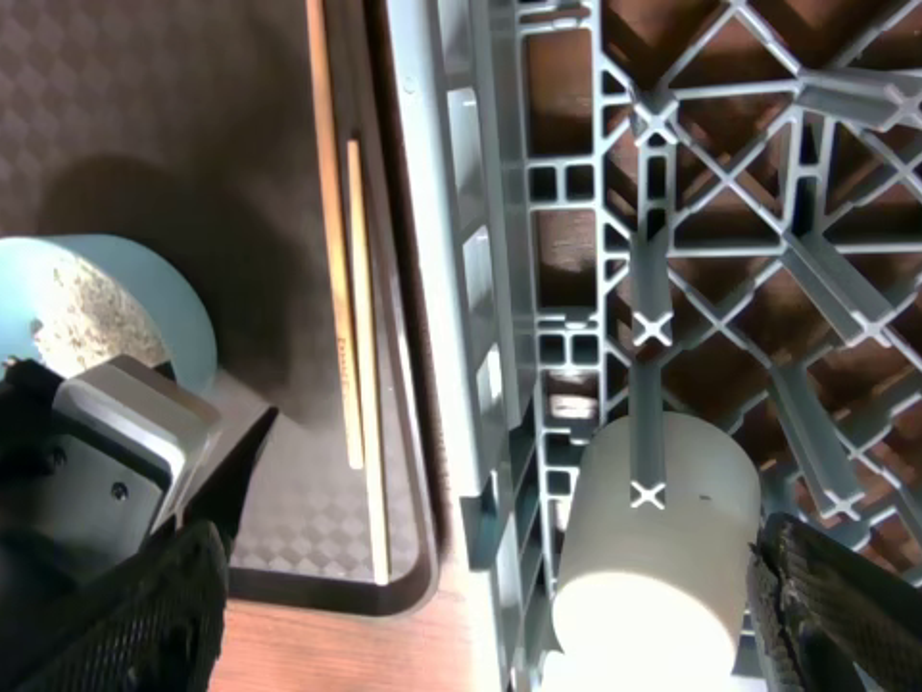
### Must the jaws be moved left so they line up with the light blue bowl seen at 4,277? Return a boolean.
True

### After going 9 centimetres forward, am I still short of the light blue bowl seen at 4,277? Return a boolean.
True

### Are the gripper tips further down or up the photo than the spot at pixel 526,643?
Up

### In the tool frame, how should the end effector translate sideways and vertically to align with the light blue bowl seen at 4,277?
Left: 22.6 centimetres, down: 2.2 centimetres

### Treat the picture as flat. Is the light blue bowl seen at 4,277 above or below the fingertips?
Above

